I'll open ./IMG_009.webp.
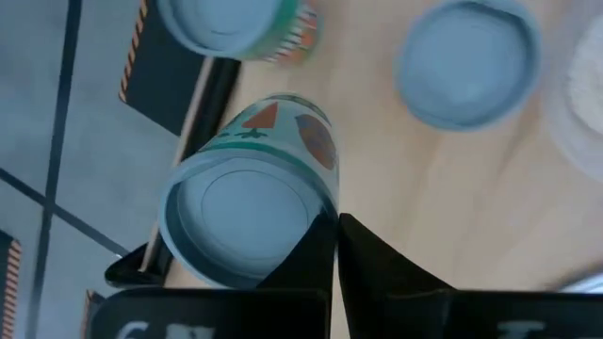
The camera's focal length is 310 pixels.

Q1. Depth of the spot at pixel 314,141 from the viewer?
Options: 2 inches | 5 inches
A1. 5 inches

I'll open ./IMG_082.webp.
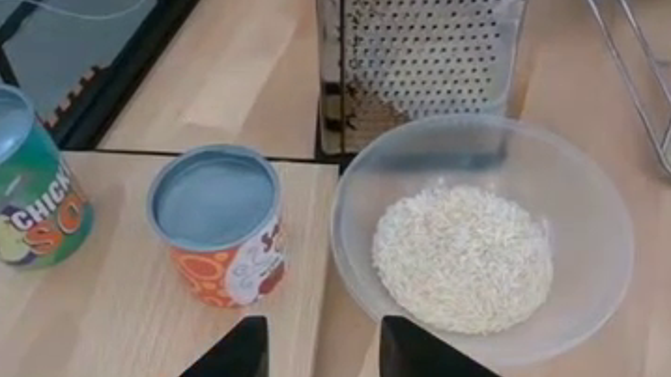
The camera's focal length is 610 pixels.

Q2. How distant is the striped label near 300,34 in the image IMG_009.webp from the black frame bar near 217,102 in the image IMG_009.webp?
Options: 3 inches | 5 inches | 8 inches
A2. 5 inches

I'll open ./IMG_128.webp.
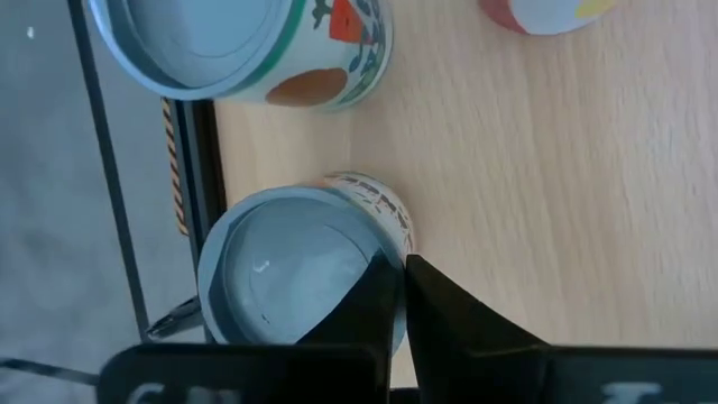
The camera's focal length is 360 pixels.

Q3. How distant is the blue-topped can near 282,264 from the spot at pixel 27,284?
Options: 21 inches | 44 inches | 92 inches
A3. 92 inches

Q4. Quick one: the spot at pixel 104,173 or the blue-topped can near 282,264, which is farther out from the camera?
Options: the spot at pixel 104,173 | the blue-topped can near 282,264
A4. the spot at pixel 104,173

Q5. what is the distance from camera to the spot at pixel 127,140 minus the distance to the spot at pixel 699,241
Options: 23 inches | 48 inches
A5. 48 inches

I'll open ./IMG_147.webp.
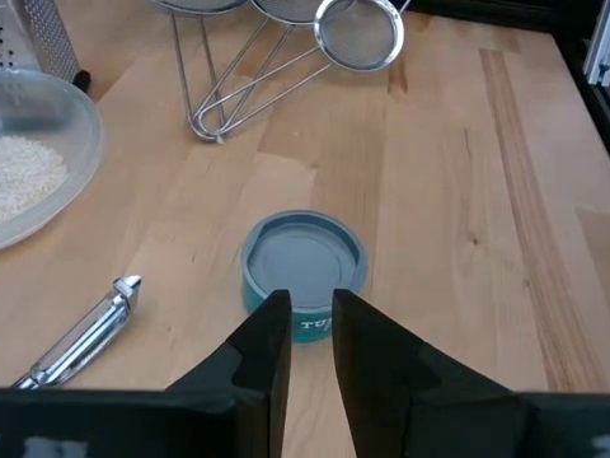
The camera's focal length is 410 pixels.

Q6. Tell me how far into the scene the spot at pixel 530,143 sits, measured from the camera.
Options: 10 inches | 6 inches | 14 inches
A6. 14 inches

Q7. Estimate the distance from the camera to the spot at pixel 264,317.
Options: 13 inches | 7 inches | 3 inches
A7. 3 inches

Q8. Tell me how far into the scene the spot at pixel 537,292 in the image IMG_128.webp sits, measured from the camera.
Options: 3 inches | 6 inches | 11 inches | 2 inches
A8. 6 inches

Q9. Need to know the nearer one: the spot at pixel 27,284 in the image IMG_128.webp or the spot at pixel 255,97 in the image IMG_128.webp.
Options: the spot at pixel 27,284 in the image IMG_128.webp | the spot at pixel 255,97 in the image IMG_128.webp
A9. the spot at pixel 255,97 in the image IMG_128.webp

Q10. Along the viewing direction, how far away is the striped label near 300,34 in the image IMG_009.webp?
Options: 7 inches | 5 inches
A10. 7 inches

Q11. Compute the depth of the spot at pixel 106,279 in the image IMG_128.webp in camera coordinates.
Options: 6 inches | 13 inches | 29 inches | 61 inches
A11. 61 inches

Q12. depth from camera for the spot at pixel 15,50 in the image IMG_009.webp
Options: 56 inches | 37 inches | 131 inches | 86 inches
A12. 56 inches

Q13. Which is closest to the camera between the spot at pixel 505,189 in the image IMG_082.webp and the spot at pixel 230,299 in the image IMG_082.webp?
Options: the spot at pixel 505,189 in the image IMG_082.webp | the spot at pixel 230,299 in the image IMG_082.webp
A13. the spot at pixel 230,299 in the image IMG_082.webp

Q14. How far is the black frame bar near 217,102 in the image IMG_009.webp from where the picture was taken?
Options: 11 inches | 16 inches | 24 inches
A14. 11 inches

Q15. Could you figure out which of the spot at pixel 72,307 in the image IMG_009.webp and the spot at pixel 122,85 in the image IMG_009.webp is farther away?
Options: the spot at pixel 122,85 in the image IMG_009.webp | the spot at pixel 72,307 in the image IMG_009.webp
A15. the spot at pixel 72,307 in the image IMG_009.webp

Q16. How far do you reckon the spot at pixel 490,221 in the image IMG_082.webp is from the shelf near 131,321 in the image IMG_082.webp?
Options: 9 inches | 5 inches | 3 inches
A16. 9 inches

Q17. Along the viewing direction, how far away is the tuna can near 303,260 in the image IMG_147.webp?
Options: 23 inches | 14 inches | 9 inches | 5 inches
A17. 9 inches

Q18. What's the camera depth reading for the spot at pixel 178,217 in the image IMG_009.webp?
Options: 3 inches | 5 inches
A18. 5 inches

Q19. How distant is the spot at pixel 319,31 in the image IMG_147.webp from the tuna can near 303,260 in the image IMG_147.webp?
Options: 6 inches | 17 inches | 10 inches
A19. 10 inches

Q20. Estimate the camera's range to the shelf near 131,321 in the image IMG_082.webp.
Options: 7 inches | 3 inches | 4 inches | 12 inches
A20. 12 inches

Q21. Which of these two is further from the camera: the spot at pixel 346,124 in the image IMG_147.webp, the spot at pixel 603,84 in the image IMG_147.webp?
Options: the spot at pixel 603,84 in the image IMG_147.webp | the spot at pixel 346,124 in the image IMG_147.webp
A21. the spot at pixel 603,84 in the image IMG_147.webp

